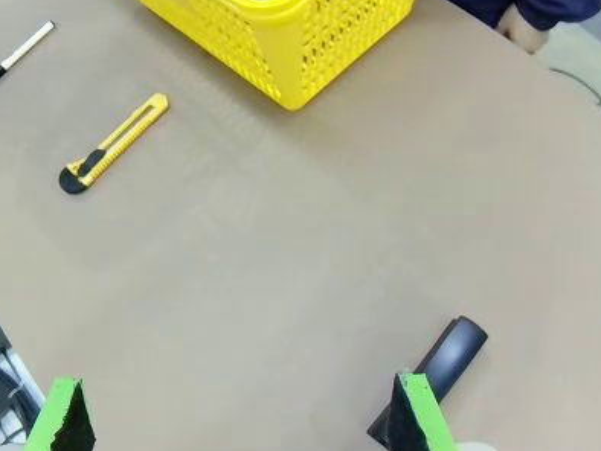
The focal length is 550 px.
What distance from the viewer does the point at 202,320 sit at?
18.83 inches

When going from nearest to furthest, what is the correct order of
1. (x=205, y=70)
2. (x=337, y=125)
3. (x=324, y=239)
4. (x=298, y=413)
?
(x=298, y=413), (x=324, y=239), (x=337, y=125), (x=205, y=70)

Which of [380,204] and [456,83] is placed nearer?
[380,204]

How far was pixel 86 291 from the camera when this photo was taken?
497 mm

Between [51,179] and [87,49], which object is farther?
[87,49]

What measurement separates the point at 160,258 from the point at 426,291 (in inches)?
9.53

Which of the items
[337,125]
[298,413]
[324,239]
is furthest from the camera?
[337,125]

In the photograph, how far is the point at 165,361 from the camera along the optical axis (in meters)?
0.47

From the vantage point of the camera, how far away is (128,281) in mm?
498

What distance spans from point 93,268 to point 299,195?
0.21m

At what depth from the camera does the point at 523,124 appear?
524mm

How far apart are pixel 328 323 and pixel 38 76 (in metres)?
0.46

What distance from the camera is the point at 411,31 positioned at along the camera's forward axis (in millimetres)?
579

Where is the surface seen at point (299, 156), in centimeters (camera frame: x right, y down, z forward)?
(0.0, -6.6, 53.2)

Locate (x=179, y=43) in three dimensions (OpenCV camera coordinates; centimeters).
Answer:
(-13.6, -21.0, 60.4)

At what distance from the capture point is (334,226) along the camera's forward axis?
1.645 ft

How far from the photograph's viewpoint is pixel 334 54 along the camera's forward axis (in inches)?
19.73

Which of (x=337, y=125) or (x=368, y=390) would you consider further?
(x=337, y=125)

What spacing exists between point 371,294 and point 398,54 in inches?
10.29

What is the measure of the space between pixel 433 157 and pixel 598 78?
4.708 feet

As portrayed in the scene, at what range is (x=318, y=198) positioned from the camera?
513 mm

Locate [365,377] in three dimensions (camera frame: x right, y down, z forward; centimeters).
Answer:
(5.5, 12.5, 44.8)

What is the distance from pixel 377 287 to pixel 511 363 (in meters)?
0.14
